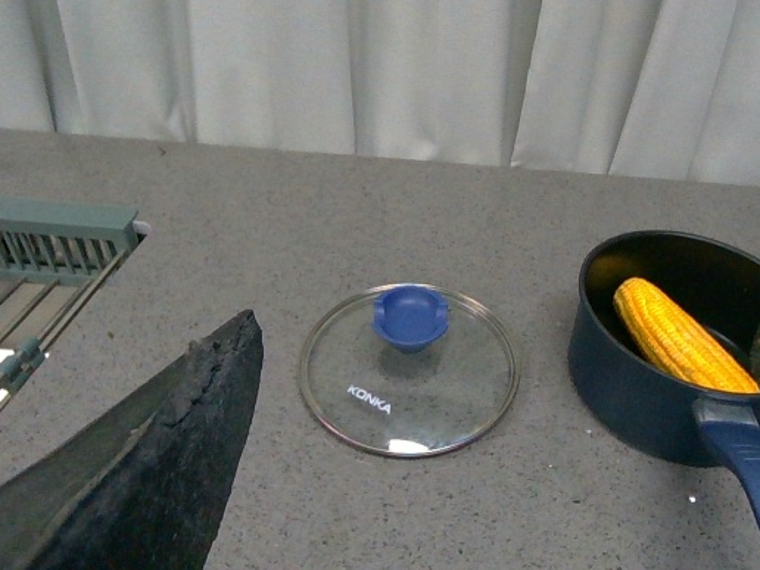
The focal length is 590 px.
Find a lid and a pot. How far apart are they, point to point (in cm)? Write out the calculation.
Lid: at (408, 370), depth ≈ 45.5 cm
Pot: at (682, 423), depth ≈ 37.5 cm
Offset across the image ≈ 18.2 cm
Depth offset = 45.5 - 37.5 = 8.0 cm
Straight-line distance = √(offset across the image² + depth offset²) = √(18.2² + 8.0²) = 19.9 cm
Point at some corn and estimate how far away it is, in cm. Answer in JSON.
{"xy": [666, 333], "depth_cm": 42.3}
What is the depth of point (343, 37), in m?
0.666
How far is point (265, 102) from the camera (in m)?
0.715
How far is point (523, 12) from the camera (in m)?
0.648
